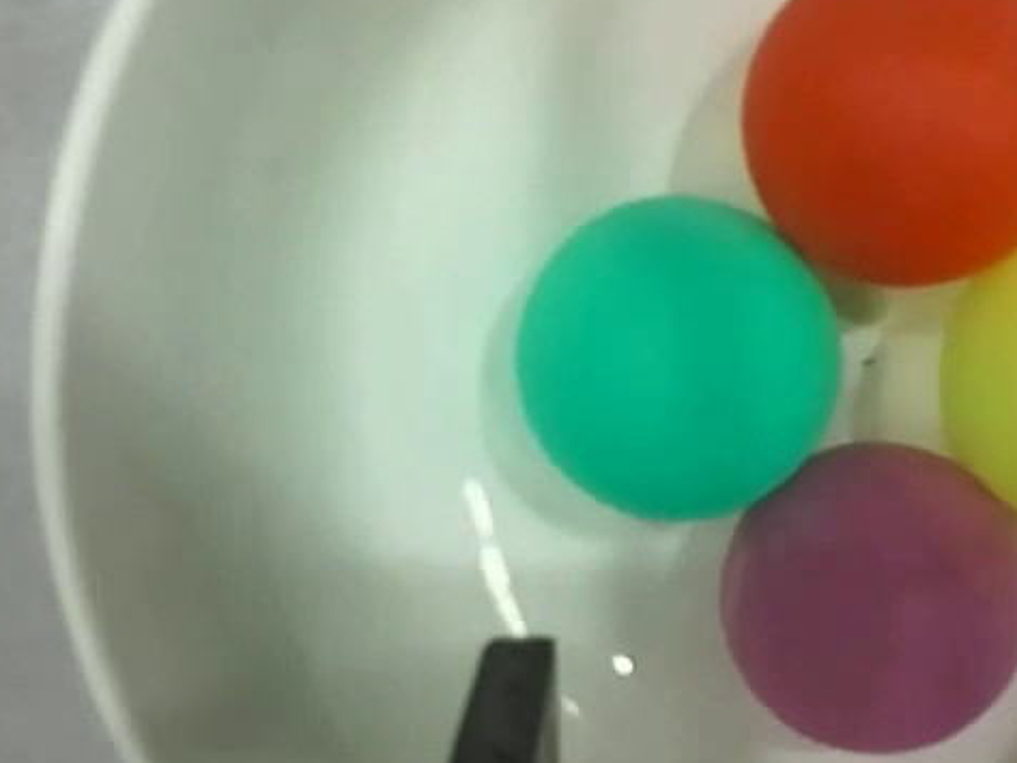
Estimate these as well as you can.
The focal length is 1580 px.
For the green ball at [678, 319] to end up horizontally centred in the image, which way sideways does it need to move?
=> Left.
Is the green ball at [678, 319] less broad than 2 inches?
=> Yes.
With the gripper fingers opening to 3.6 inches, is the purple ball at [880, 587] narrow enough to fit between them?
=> Yes.
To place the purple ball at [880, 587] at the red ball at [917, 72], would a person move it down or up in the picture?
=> Up.
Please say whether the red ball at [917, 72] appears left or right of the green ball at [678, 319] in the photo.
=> Right.
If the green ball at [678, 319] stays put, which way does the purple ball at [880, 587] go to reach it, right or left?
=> Left.
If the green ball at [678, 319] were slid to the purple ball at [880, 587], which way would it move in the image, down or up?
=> Down.
